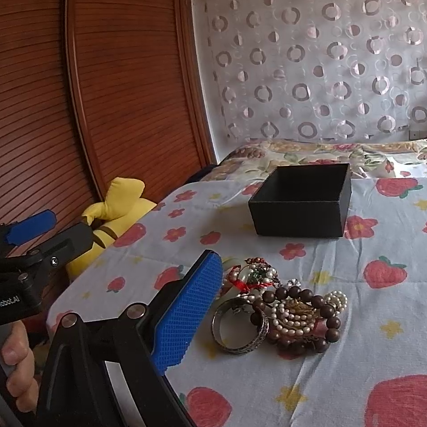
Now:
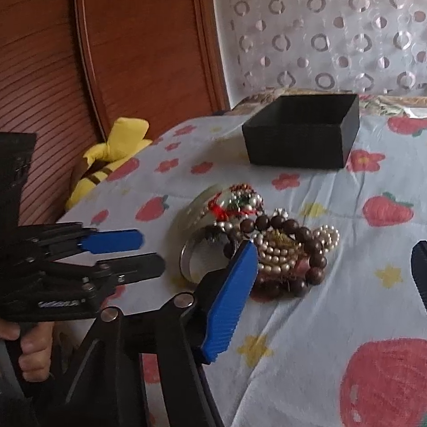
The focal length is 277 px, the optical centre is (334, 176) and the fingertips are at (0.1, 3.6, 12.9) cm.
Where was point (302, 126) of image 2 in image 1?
[304, 204]
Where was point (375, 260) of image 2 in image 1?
[379, 317]
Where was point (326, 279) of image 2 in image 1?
[342, 336]
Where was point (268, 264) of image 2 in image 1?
[291, 328]
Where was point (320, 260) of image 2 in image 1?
[335, 322]
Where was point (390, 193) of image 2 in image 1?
[385, 256]
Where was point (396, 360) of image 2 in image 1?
[404, 392]
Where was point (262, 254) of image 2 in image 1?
[285, 320]
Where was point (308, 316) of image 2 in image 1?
[330, 367]
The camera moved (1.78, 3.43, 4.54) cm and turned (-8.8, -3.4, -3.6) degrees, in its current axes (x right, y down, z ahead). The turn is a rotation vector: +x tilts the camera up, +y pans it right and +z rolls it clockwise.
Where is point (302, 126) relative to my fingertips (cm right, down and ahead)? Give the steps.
Same point in image 1: (304, 204)
Lens distortion: small
Corrected for the turn = (304, 204) rotated by (8.8, 3.4, 3.6) degrees = (320, 160)
Parallax in y = 160 − 126 = 34 px
Pixels from centre = 160 − 176 = -16 px
Depth = (focal length × move down − pixels from centre × move ahead) / parallax = (277 × 3.43 − (-16) × 4.54) / 34 = (950.11 − (-72.64)) / 34 = 1022.75 / 34 = 30.1 cm
Right of the camera = (x − centre x) × depth / focal length = (302 − 334) × 30.1 / 277 = -3.5 cm
Down from the camera = (y − centre y) × depth / focal length = (126 − 176) × 30.1 / 277 = -5.4 cm
Offset = (right, down, depth) − fingertips = (-3.5, -5.4, 30.1) − (0.1, 3.6, 12.9) = (-3.6, -9.0, 17.2) cm
Between the fingers? no
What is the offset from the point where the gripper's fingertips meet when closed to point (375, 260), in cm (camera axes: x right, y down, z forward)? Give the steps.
Same point in image 1: (379, 317)
Lens distortion: too large to triangulate
Depth by eye ≈ 21.1 cm
Right of the camera ≈ 3.2 cm
Down from the camera ≈ 6.7 cm
Offset = (right, down, depth) − fingertips = (3.2, 6.7, 21.1) − (0.1, 3.6, 12.9) = (3.1, 3.1, 8.2) cm
Between the fingers? no
